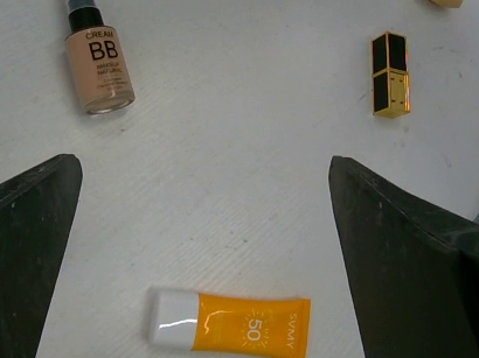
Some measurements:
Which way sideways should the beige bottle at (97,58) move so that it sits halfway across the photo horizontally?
Right
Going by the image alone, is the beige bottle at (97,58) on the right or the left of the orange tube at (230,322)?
Left
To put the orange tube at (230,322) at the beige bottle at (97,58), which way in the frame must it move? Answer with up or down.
Up
